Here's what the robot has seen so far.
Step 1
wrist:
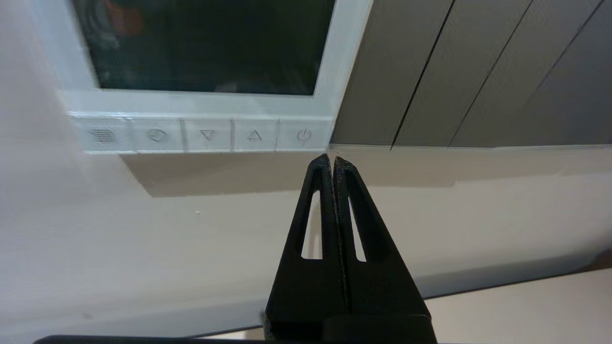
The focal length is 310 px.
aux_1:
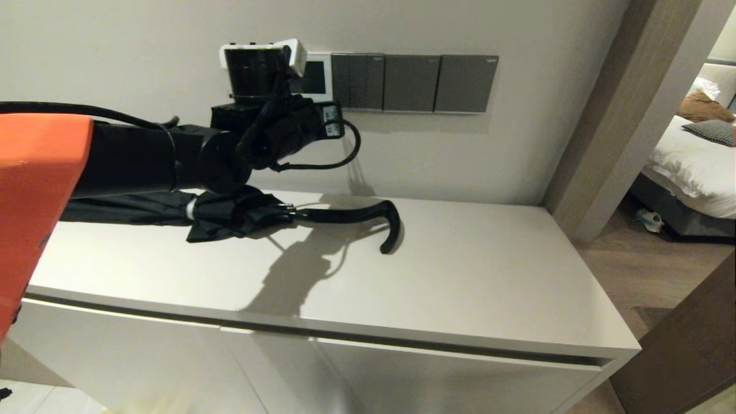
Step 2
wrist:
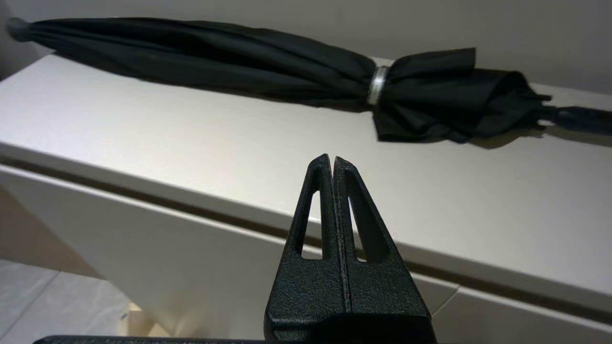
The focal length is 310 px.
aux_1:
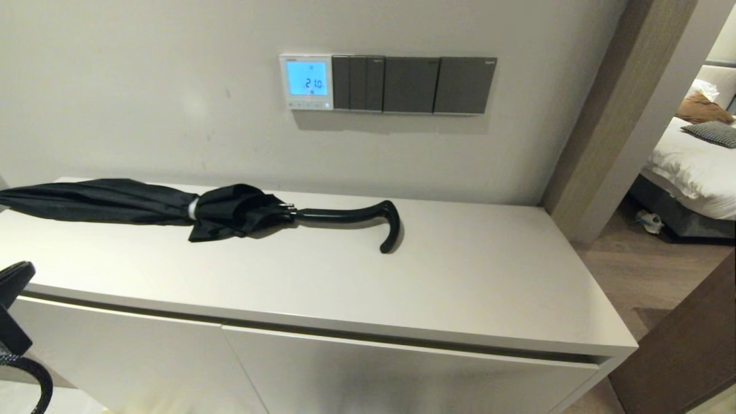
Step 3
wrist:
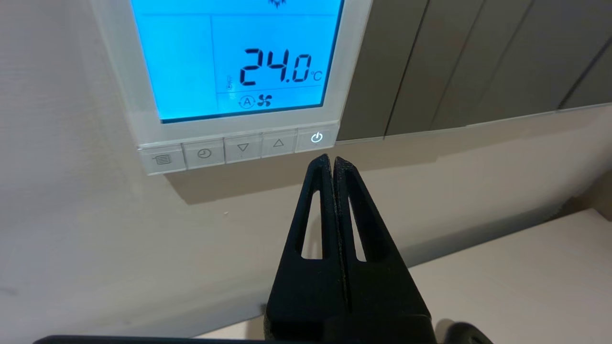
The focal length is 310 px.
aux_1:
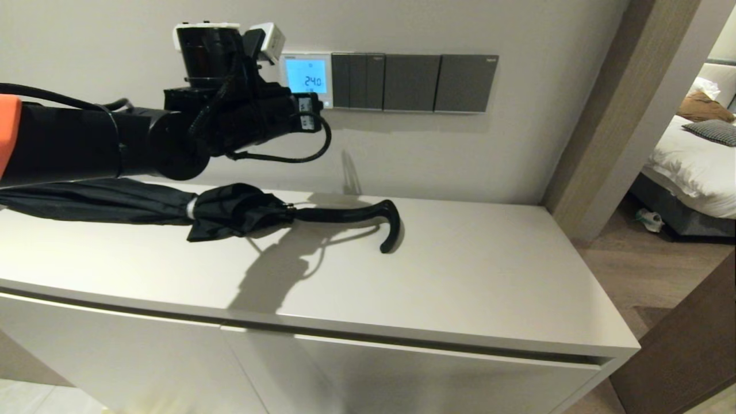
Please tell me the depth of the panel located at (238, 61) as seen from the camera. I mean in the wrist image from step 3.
around 110 millimeters
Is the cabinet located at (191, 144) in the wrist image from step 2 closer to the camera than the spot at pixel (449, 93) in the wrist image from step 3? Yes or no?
no
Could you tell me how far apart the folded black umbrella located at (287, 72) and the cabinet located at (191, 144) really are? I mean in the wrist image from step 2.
around 126 millimeters
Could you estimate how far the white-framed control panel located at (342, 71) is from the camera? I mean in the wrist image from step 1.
around 105 millimeters
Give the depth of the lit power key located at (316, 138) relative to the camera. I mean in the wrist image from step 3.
around 150 millimeters
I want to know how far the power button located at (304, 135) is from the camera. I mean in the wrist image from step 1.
around 121 millimeters
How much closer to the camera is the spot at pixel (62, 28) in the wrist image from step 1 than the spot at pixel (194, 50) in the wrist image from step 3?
24 millimeters
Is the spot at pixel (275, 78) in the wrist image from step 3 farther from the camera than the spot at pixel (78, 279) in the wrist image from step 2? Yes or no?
no
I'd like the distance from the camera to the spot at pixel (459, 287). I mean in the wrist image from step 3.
around 302 millimeters
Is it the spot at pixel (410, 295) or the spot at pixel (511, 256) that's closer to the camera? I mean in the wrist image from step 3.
the spot at pixel (410, 295)
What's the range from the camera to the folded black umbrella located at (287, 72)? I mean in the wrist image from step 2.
around 335 millimeters
